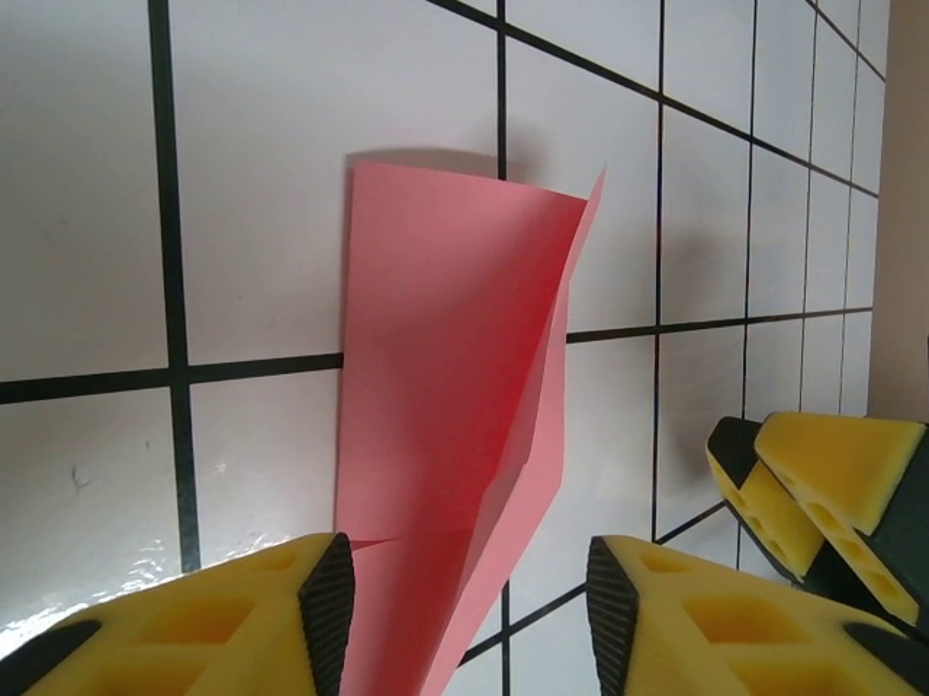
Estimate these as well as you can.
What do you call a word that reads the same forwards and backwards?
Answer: A palindrome
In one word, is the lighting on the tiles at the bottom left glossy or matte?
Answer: Glossy
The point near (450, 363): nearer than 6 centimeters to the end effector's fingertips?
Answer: Nope
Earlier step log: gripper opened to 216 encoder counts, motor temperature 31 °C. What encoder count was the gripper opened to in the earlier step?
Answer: 216 encoder counts
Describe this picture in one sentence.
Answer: Yellow gripper fingers reach toward a folded piece of pink-red paper lying on white tiles with dark grout lines, with another yellow and black object at the right.
